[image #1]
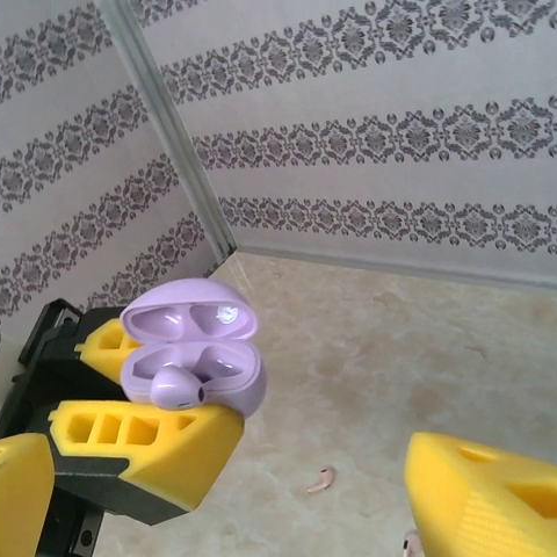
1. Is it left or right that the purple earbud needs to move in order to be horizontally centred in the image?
right
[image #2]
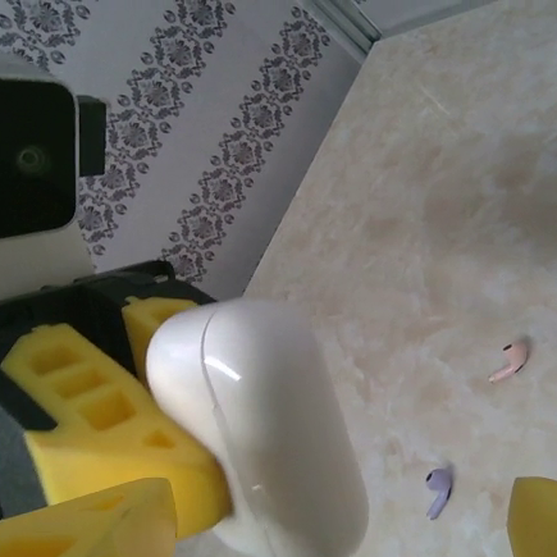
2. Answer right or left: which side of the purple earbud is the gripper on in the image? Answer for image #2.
left
